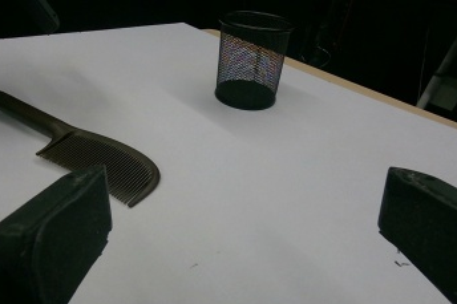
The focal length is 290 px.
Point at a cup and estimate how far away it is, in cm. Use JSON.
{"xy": [254, 31], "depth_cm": 30.7}
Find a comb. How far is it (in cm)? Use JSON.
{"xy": [79, 149], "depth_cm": 25.9}
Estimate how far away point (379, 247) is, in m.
0.210
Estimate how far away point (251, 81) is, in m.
0.343
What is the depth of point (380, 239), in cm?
21.6
